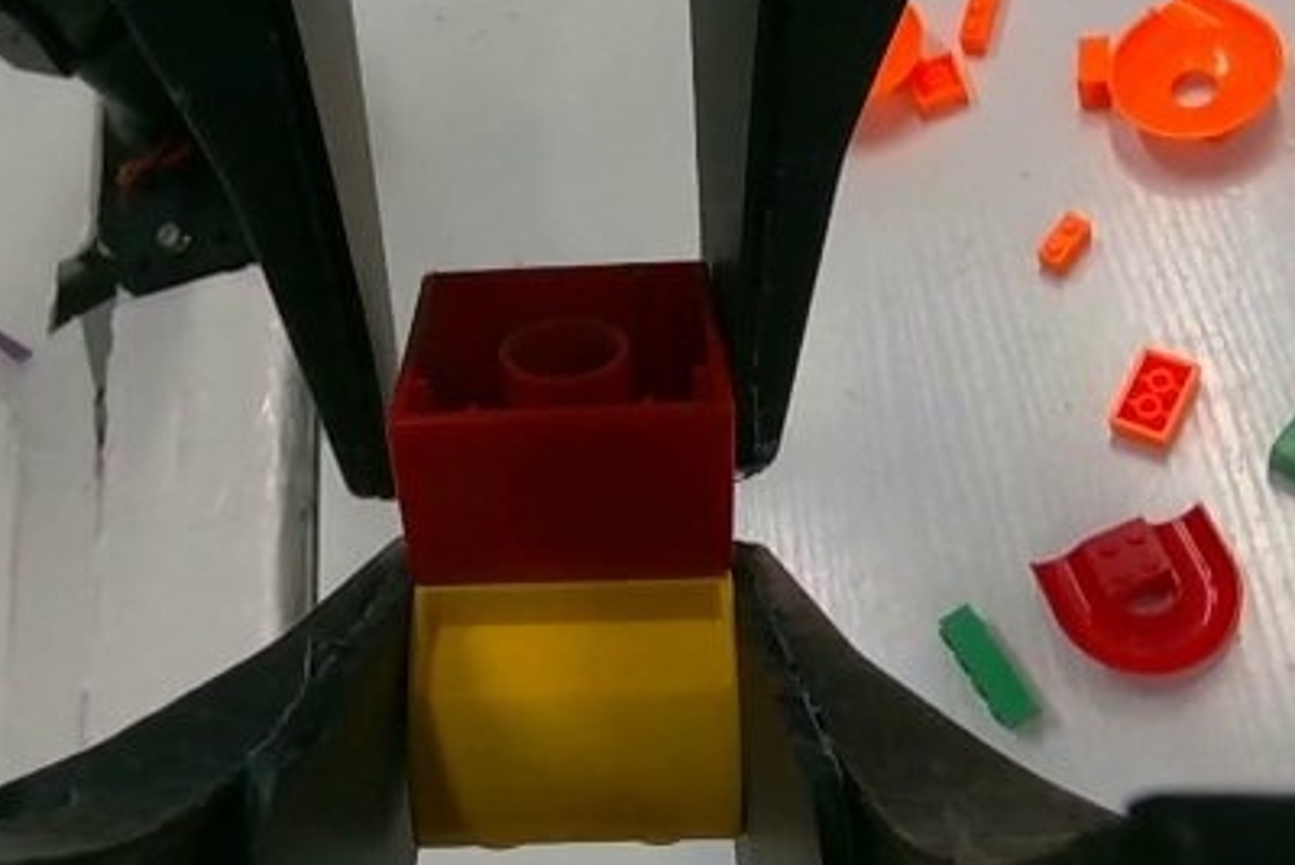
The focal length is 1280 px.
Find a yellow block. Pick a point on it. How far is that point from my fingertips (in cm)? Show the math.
Where the fingertips would meet: pixel (582, 570), depth ~ 14.9 cm
Yellow block: pixel (571, 707), depth ~ 11.9 cm
Ahead = object depth - fingertip depth = 11.9 - 14.9 = -3.0 cm
Right of the fingertips ~ 0.0 cm
Down from the fingertips ~ 0.9 cm
Distance = sqrt(ahead**2 + right**2 + down**2) = sqrt((-3.0)**2 + 0.0**2 + 0.9**2) = 3.1 cm
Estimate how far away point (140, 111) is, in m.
0.535
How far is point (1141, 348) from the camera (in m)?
0.366
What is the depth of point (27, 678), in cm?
49.4
